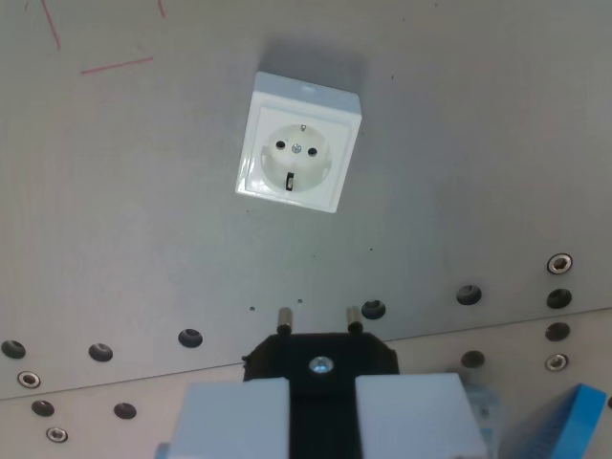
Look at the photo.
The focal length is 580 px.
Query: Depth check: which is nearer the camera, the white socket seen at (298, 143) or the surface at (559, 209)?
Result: The white socket seen at (298, 143)
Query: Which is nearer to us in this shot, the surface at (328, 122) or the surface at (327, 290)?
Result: The surface at (328, 122)
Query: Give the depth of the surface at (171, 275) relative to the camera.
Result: 41.8 cm
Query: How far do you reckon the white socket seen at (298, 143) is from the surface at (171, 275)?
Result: 15.0 cm
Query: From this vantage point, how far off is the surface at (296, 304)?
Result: 43.0 cm
